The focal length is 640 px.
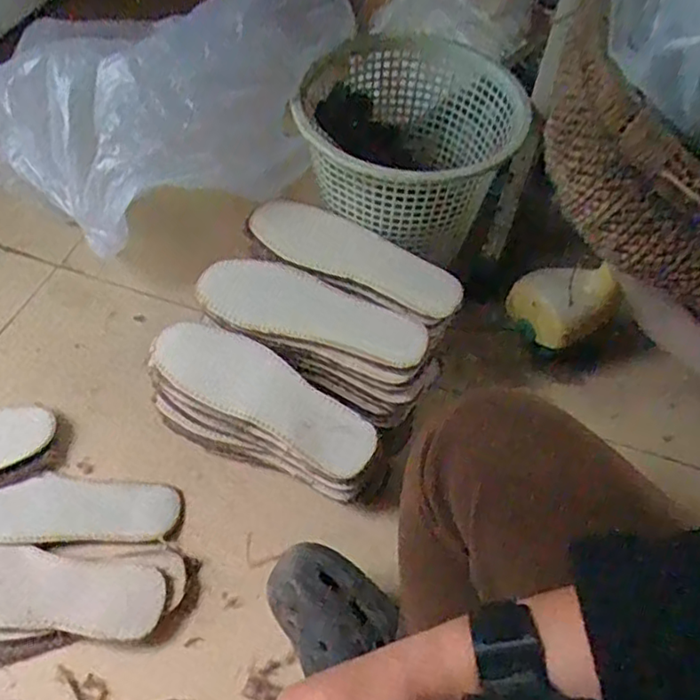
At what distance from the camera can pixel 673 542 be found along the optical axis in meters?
0.392

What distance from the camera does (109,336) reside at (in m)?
0.783

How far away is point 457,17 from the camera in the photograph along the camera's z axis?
891mm

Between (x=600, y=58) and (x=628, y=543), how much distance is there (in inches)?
11.80

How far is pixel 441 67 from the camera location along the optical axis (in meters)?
0.740

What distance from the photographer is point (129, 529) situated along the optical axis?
25.25 inches

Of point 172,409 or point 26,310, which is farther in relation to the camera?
point 26,310

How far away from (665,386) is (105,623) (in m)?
0.670

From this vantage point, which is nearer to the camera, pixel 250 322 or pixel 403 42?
pixel 250 322

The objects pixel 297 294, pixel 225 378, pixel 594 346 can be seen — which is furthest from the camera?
pixel 594 346

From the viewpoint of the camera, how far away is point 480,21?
88.5 cm

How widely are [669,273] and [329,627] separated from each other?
405 millimetres

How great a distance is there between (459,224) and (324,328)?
0.192 metres

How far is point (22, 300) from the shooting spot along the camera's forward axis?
0.797 metres

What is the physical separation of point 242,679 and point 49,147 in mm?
545

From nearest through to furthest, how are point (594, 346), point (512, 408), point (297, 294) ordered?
point (512, 408) < point (297, 294) < point (594, 346)

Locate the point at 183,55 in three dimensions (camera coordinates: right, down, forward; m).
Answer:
(-0.159, -0.282, 0.613)

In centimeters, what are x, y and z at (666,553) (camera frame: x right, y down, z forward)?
(19.4, 12.5, 39.2)

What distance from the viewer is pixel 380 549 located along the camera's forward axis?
25.83 inches

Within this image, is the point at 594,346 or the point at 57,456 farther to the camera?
the point at 594,346

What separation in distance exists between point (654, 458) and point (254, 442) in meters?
0.473

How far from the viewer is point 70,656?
1.897 feet

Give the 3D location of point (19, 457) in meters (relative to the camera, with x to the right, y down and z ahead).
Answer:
(-0.343, 0.112, 0.666)
